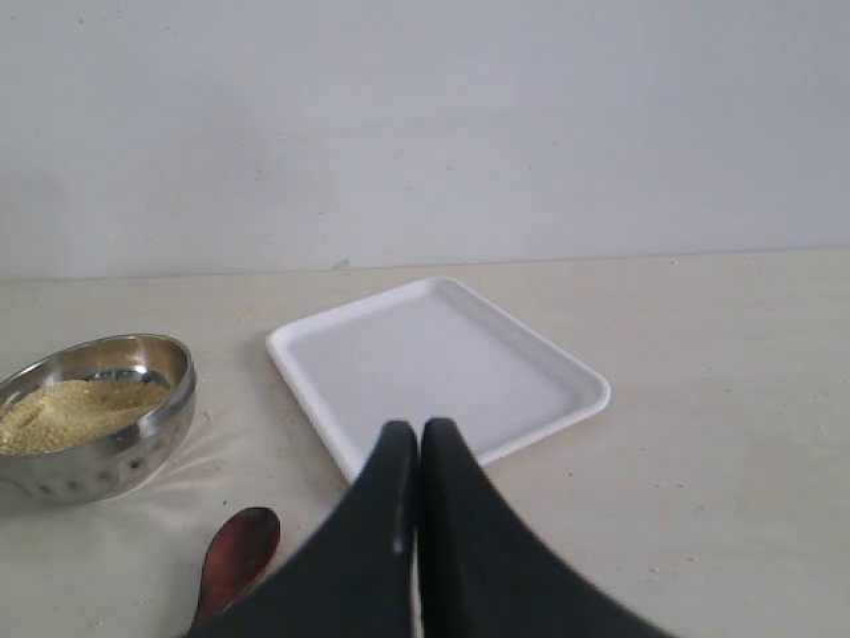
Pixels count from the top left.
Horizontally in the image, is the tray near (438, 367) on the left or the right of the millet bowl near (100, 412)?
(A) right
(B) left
(A)
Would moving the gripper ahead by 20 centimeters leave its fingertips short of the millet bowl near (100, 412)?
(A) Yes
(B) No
(A)
